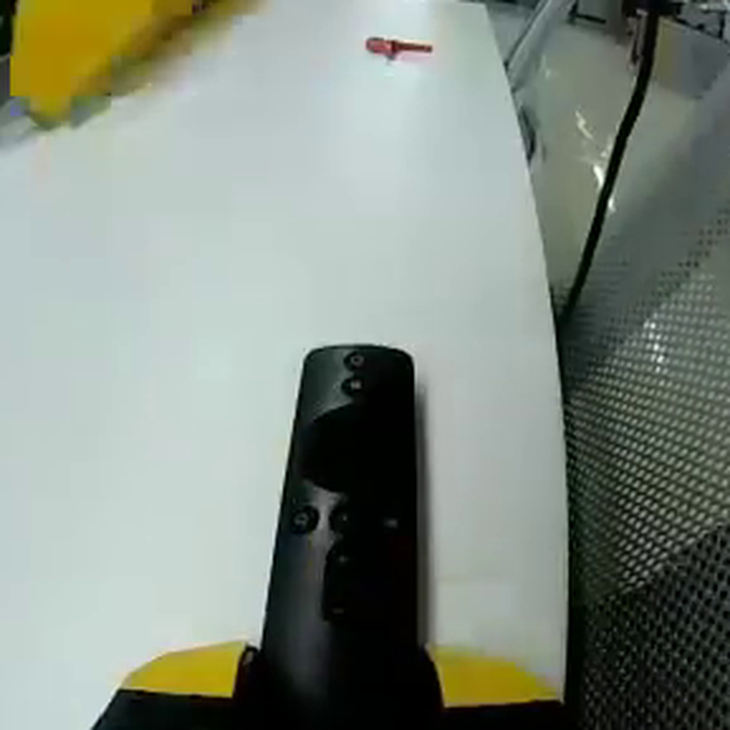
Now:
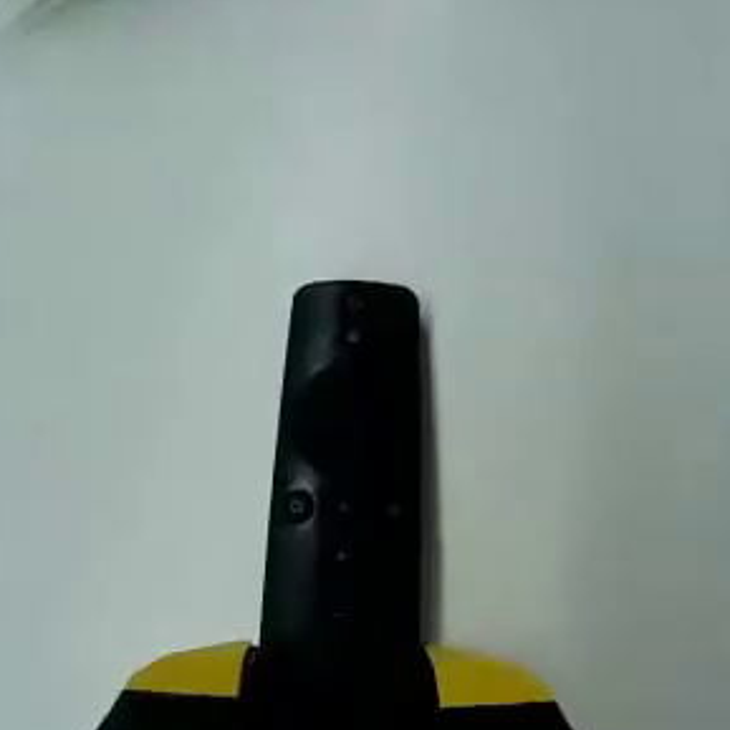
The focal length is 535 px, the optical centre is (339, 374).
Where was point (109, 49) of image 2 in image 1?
out of view
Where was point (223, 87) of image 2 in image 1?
out of view
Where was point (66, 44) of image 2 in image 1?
out of view
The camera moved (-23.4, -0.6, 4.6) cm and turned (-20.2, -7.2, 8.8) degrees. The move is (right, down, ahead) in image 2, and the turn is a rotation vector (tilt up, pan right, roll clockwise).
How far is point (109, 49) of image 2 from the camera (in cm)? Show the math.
Same point in image 1: out of view, so can't triangulate
Depth ≈ 29.2 cm
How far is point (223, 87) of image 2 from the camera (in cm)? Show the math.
Same point in image 1: out of view, so can't triangulate
Depth ≈ 23.8 cm
